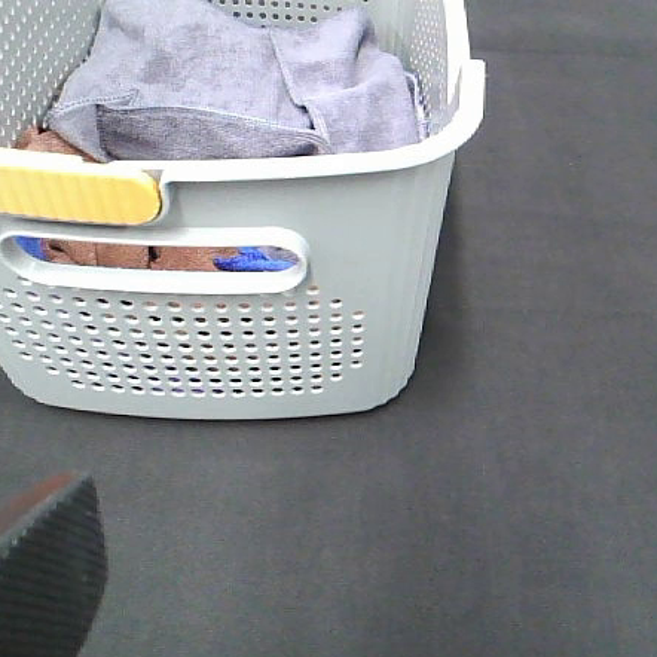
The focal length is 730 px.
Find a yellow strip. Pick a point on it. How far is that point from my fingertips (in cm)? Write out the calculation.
Where the fingertips would meet: pixel (387, 517), depth ≈ 12.1 cm
Yellow strip: pixel (34, 185), depth ≈ 25.9 cm
Forward = object depth − fingertip depth = 25.9 − 12.1 = 13.8 cm
Right of the fingertips ≈ -12.3 cm
Down from the fingertips ≈ -8.0 cm
Straight-line distance = √(forward² + right² + down²) = √(13.8² + (-12.3)² + (-8.0)²) = 20.1 cm
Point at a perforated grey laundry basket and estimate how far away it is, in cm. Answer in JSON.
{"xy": [213, 344], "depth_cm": 34.6}
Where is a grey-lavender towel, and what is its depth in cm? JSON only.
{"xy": [235, 83], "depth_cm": 51.2}
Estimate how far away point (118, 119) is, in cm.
43.4
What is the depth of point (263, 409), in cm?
40.1
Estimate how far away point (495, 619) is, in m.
0.35
